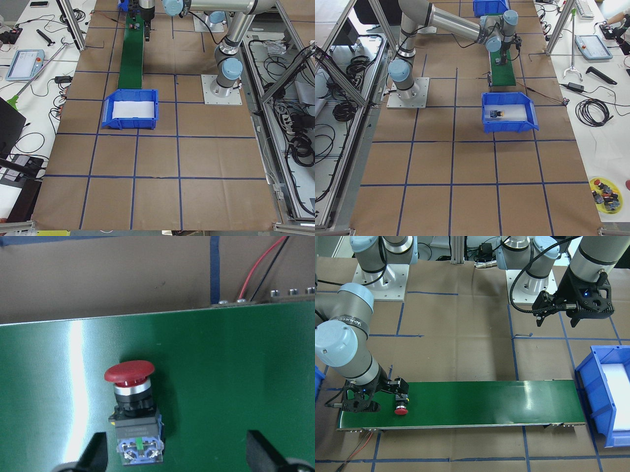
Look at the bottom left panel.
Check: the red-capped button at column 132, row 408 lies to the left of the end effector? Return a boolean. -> true
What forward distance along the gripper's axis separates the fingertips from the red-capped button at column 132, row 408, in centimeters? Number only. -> 1.5
